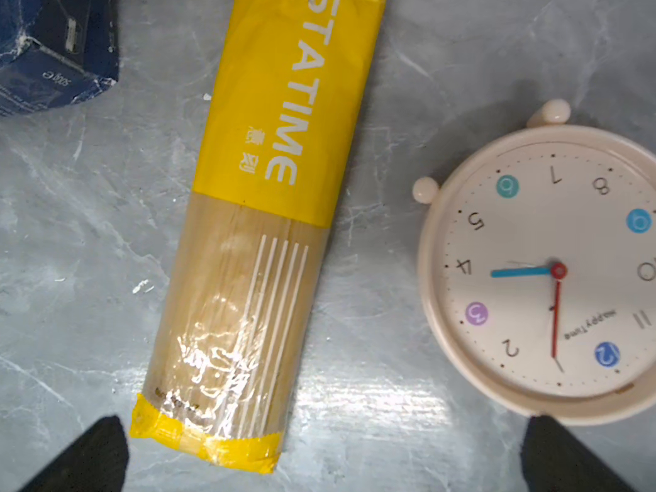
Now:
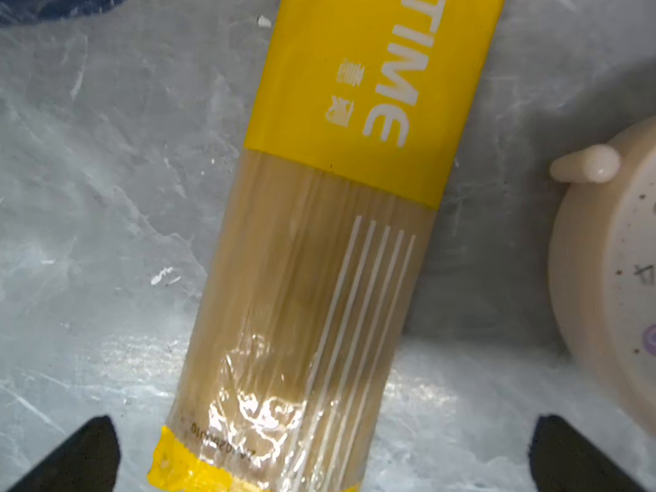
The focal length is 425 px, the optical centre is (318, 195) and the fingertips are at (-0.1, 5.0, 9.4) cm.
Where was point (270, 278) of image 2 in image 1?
[207, 283]
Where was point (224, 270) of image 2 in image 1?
[179, 279]
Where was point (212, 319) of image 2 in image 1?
[170, 314]
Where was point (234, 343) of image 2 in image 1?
[183, 330]
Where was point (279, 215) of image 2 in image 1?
[213, 238]
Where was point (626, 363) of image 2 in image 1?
[455, 331]
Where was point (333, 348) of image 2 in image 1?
[251, 330]
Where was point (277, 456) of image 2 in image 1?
[214, 409]
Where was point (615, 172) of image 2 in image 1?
[433, 195]
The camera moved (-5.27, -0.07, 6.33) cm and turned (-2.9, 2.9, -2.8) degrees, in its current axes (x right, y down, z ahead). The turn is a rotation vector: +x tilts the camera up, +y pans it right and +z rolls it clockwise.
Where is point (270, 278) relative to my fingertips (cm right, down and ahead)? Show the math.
In image 1: (207, 283)
Lens distortion: small
With the camera's turn undone = (207, 283) rotated by (2.9, -2.9, 2.8) degrees = (181, 256)
Disparity in x = 181 − 270 = -89 px
Pixels from centre = 181 − 318 = -137 px
Depth = (focal length × move right − pixels from centre × move ahead) ÷ disparity = (425 × (-5.27) − (-137) × 6.33) ÷ (-89) = (-2239.75 − (-867.21)) ÷ (-89) = -1372.54 ÷ (-89) = 15.4 cm
Right of the camera ≈ -1.8 cm
Down from the camera ≈ 2.8 cm
From the fingertips = (right, down, depth) − fingertips = (-1.8, 2.8, 15.4) − (-0.1, 5.0, 9.4) = (-1.7, -2.2, 6.0) cm
Is that point where the fingertips would close? no
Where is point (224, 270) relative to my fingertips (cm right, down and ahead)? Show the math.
In image 1: (179, 279)
Lens distortion: small
With the camera's turn undone = (179, 279) rotated by (2.9, -2.9, 2.8) degrees = (153, 251)
Disparity in x = 153 − 224 = -71 px
Pixels from centre = 153 − 318 = -165 px
Depth = (focal length × move right − pixels from centre × move ahead) ÷ disparity = (425 × (-5.27) − (-165) × 6.33) ÷ (-71) = (-2239.75 − (-1044.45)) ÷ (-71) = -1195.3 ÷ (-71) = 16.8 cm
Right of the camera ≈ -3.8 cm
Down from the camera ≈ 2.8 cm
From the fingertips = (right, down, depth) − fingertips = (-3.8, 2.8, 16.8) − (-0.1, 5.0, 9.4) = (-3.7, -2.2, 7.4) cm
Is that point where the fingertips would close? no
